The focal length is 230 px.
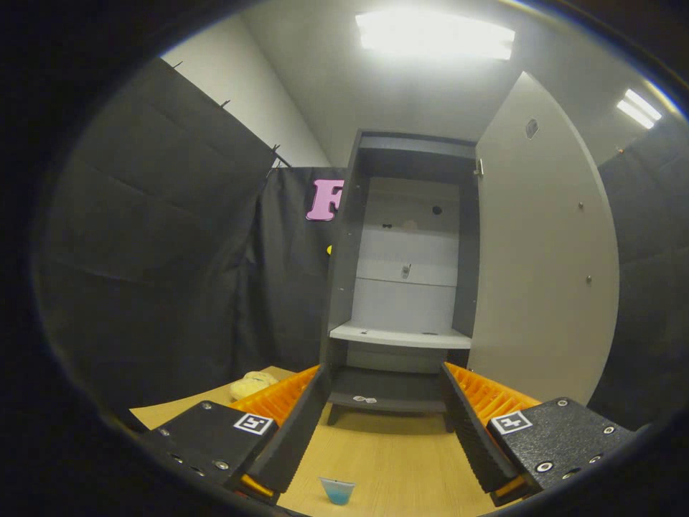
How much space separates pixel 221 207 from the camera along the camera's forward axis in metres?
1.02

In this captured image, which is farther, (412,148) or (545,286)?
(412,148)

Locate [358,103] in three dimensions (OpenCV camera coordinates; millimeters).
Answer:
(40, -1691, 1785)

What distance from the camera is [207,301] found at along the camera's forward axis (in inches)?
35.34

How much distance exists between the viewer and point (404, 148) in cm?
58.8

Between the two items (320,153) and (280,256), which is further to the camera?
(320,153)

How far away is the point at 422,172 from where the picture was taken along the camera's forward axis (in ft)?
2.40

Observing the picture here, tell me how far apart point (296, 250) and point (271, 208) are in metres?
0.33

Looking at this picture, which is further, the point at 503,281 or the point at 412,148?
the point at 412,148

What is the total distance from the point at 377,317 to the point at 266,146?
1.38 meters

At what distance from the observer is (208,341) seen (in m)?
0.85

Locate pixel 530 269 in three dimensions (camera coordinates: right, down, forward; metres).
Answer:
(0.280, 0.017, 0.276)

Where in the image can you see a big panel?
[436, 34]

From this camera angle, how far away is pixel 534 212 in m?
0.27

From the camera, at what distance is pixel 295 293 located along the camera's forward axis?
1.11 metres

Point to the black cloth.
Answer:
(161, 251)

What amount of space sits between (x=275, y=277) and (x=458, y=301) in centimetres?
83.1

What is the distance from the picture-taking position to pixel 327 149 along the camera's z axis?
2.63 m

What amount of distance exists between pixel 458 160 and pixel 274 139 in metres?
1.61
